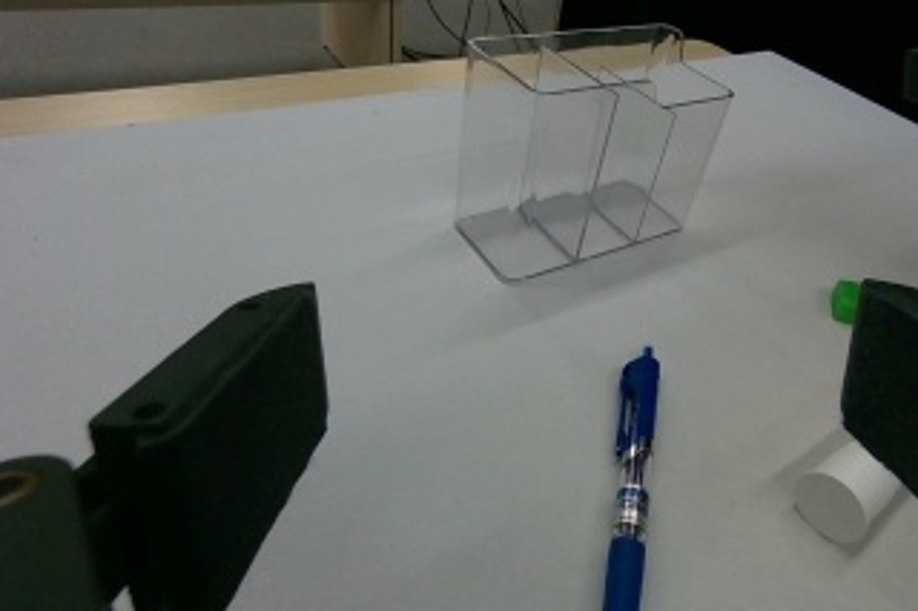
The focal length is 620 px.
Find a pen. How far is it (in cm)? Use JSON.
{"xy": [641, 374], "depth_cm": 26.1}
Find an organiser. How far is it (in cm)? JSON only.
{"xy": [592, 113], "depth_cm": 26.3}
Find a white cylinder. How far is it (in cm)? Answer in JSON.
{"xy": [847, 489], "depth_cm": 21.1}
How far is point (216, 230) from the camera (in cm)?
30.5
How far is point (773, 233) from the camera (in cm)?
38.4
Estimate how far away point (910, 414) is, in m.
0.083
